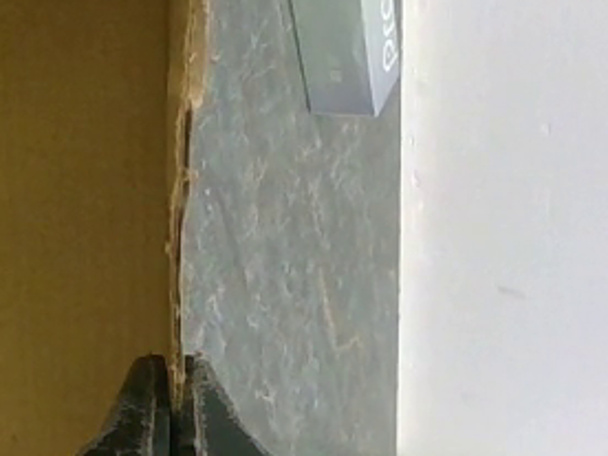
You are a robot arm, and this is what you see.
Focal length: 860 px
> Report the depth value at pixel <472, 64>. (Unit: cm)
about 64.4 centimeters
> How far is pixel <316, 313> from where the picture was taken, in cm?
about 53.1 centimeters
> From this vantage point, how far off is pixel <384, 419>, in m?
about 0.726 meters
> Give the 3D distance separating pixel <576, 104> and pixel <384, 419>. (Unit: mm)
about 289 millimeters
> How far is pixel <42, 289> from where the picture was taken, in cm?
about 16.7 centimeters
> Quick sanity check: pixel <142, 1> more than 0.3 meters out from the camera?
no
